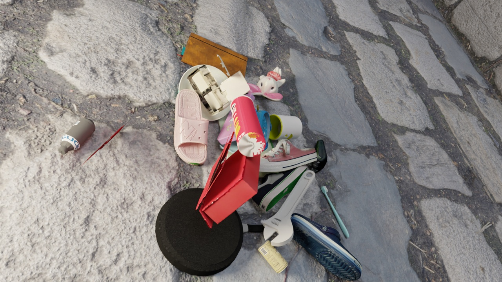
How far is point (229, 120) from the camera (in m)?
1.09
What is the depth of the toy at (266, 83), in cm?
131.4
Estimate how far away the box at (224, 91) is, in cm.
104.6
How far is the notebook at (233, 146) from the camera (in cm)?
115.1
